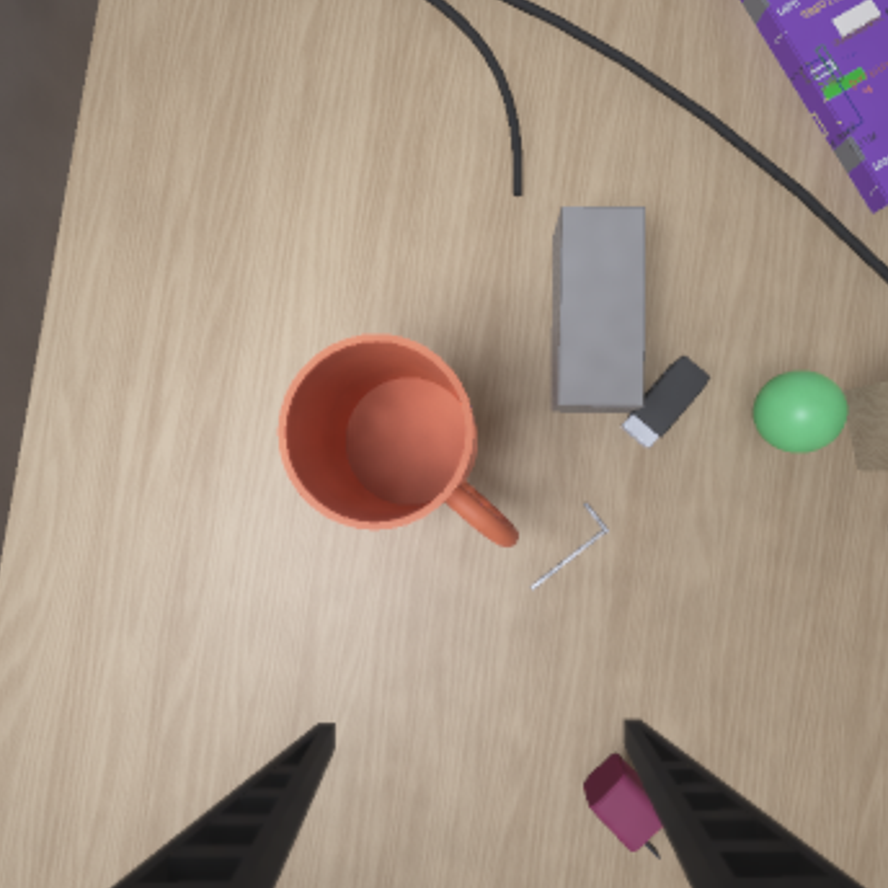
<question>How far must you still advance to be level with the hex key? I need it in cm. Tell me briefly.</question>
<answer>Approximately 18.0 centimetres.</answer>
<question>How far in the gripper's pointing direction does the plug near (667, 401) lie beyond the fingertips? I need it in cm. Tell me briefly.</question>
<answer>17.0 centimetres or so.</answer>
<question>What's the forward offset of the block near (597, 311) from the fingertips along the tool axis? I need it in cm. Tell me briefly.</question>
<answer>Still 14.6 centimetres.</answer>
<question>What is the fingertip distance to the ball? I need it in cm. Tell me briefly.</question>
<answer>I'd put it at 22.8 centimetres.</answer>
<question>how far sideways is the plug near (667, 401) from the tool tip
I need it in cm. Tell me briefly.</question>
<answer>Around 10.1 centimetres to the right.</answer>
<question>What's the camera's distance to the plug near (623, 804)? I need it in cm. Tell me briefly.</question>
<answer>Roughly 29.4 centimetres.</answer>
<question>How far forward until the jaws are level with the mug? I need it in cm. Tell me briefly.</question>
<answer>Approximately 18.2 centimetres.</answer>
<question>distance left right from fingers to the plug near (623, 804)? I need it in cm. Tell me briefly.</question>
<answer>Around 7.2 centimetres to the right.</answer>
